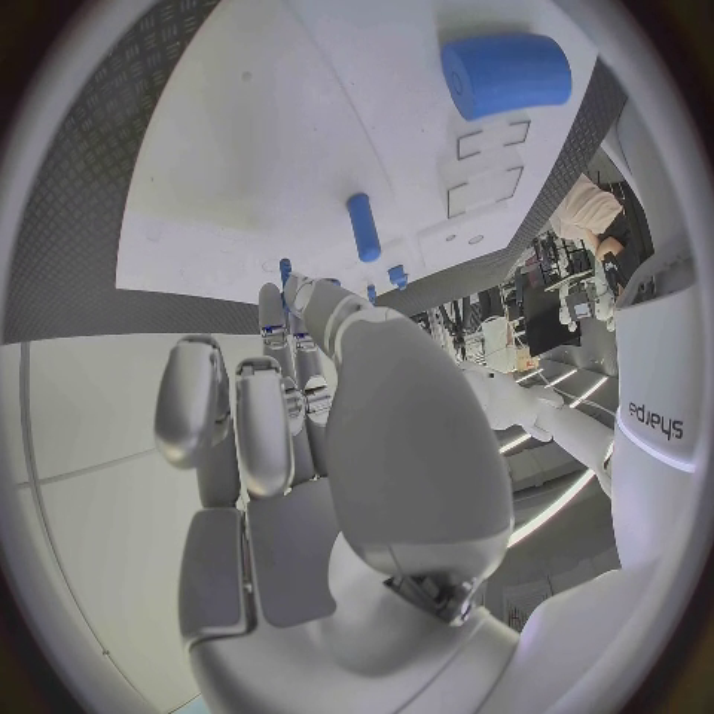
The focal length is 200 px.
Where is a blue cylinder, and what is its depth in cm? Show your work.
Location: (360, 214)
Edge pixels: (356, 195), (371, 261)
Size in pixels = √((371 − 356)² + (261 − 195)²) = 68 px
Physical size ≈ 4.5 cm
Depth = focal length × physical size / size in pixels = 200 × 4.5 / 68 = 13.2 cm
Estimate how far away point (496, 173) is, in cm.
10.7
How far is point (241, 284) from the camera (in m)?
0.218
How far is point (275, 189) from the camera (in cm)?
11.4
